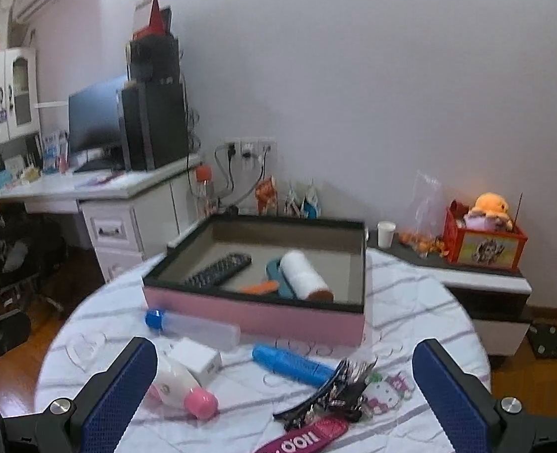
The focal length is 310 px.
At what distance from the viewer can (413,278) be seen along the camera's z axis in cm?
43.3

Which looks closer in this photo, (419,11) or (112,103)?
(419,11)

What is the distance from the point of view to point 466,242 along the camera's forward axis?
0.992m

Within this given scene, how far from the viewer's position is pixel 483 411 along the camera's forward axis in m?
0.055

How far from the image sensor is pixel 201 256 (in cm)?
51.5

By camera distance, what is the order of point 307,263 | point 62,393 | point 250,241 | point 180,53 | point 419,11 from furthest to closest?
point 180,53, point 419,11, point 250,241, point 307,263, point 62,393

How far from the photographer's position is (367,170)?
4.016 feet

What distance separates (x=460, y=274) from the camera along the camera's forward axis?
3.191 ft

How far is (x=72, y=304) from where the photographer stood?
1.484 m

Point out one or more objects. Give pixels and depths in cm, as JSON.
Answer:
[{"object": "blue cylinder", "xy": [291, 364], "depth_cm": 28.8}, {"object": "white block", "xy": [195, 358], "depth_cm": 28.8}]

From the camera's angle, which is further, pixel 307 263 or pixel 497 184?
pixel 497 184

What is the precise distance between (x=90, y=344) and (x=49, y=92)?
2.159 m

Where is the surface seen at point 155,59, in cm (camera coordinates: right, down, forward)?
(-49.9, -69.4, 105.6)

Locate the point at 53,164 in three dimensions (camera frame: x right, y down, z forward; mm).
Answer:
(-1533, -463, 1663)

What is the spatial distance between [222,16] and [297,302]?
1.349 meters

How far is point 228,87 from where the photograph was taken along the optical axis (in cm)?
126.8

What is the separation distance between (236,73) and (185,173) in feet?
1.640

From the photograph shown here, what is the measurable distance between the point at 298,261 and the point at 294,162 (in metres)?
0.959
